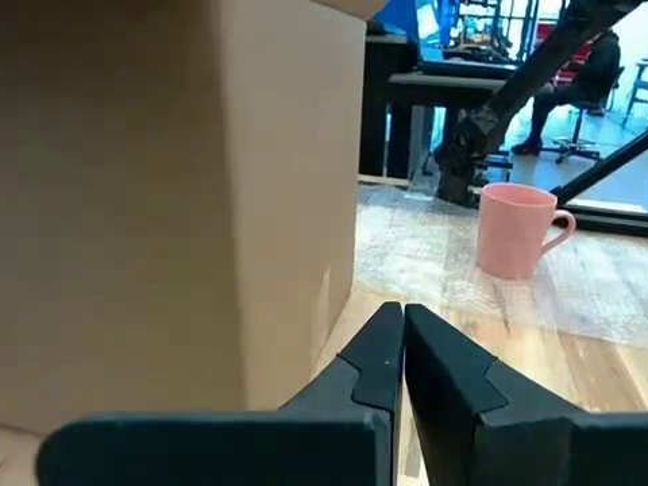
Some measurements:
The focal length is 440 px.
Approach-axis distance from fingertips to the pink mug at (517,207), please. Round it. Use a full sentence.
The approach depth from the fingertips to the pink mug at (517,207) is about 38 cm.
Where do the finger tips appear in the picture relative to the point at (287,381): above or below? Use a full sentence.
The finger tips appear above the point at (287,381) in the picture.
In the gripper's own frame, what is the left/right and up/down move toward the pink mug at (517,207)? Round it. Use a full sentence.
Aligning the claw with the pink mug at (517,207) in the end effector's frame takes 16 cm to the right and 7 cm down.
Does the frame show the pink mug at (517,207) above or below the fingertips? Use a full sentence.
In the frame, the pink mug at (517,207) is above the fingertips.
